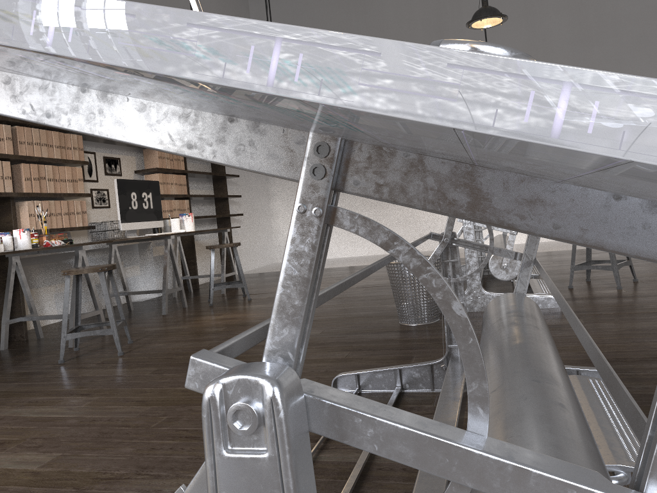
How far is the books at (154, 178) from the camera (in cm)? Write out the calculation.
Endpoints: (160, 173), (160, 193)
Physical size ≈ 20.9 cm
Size in pixels = 193 − 173 = 20 px
Focal length ≈ 570 px
Distance from the camera = focal length × physical size / size in pixels = 570 × 20.9 / 20 = 595.6 cm
